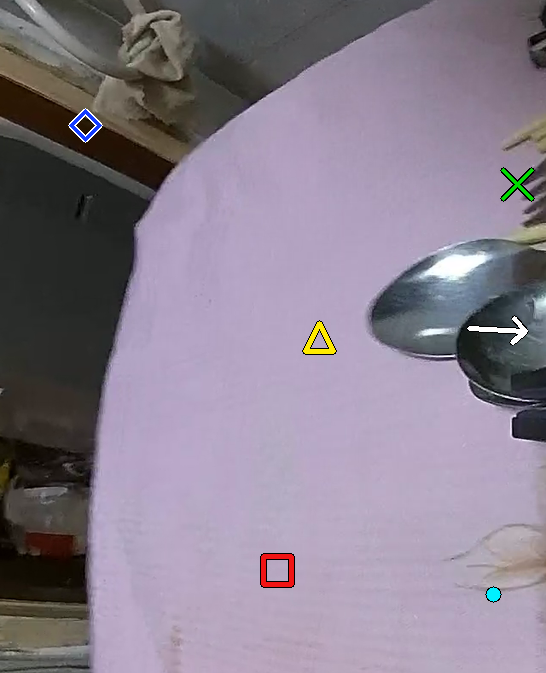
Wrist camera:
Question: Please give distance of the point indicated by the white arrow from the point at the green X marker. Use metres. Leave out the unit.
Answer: 0.061

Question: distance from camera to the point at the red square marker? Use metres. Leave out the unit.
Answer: 0.169

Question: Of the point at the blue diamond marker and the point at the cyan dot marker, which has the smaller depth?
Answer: point at the cyan dot marker

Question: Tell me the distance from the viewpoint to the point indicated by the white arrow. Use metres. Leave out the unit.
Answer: 0.123

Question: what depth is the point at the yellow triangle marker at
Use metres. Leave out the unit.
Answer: 0.195

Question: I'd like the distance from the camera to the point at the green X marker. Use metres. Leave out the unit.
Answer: 0.155

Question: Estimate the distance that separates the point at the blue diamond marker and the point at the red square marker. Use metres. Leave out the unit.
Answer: 0.773

